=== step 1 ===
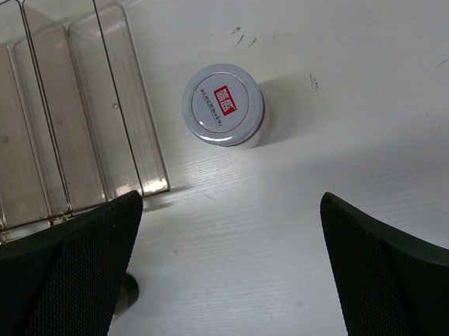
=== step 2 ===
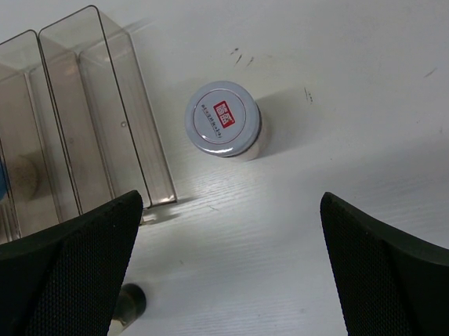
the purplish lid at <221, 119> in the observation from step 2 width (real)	6 centimetres
